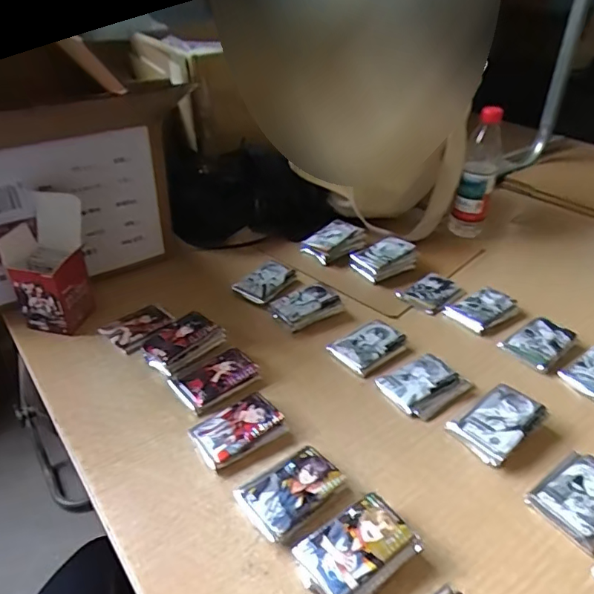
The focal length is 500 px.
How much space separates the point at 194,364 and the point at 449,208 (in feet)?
1.678

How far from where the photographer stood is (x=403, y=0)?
825 mm

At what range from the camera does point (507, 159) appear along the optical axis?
1126 millimetres

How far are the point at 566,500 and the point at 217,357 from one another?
1.243ft

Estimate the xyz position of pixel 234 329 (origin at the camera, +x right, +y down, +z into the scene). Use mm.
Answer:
(-79, 41, 628)

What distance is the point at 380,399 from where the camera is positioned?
0.570 m

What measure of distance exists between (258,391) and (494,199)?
661 millimetres

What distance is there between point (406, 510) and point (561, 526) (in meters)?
0.140

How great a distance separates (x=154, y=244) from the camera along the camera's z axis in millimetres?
681

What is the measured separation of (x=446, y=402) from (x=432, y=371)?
38 mm

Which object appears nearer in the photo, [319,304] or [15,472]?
[319,304]

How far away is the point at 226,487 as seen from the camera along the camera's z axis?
0.474m

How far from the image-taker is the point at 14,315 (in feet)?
1.983

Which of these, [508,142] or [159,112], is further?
[508,142]

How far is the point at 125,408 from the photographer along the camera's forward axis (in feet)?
1.757

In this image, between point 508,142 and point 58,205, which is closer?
point 58,205

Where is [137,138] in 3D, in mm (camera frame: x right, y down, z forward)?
(-171, -171, 539)

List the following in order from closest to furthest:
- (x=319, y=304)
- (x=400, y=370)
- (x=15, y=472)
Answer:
1. (x=400, y=370)
2. (x=319, y=304)
3. (x=15, y=472)

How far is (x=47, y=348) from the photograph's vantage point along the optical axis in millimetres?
588

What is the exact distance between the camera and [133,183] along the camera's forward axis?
23.31 inches

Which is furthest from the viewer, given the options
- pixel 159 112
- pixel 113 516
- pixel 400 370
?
pixel 400 370

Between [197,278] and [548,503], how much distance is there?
519 mm

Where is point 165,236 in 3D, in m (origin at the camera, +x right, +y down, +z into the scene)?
(-0.179, -0.083, 0.683)
